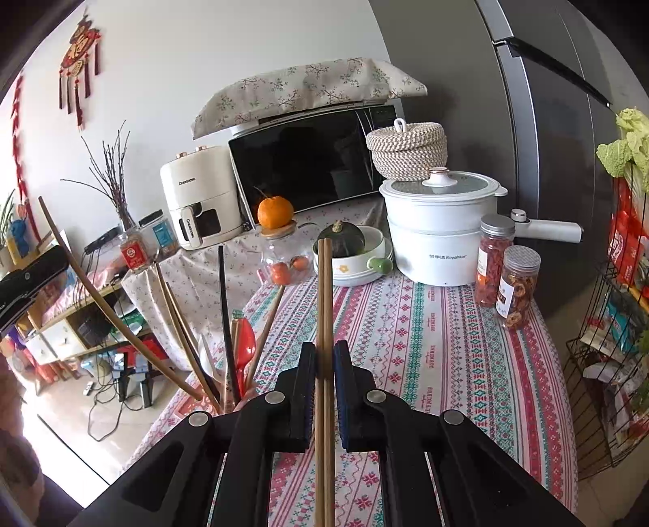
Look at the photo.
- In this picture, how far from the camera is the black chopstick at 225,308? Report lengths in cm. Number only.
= 19.5
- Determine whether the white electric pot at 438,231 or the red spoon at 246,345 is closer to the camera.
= red spoon
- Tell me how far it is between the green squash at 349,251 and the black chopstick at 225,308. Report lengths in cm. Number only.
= 31.9
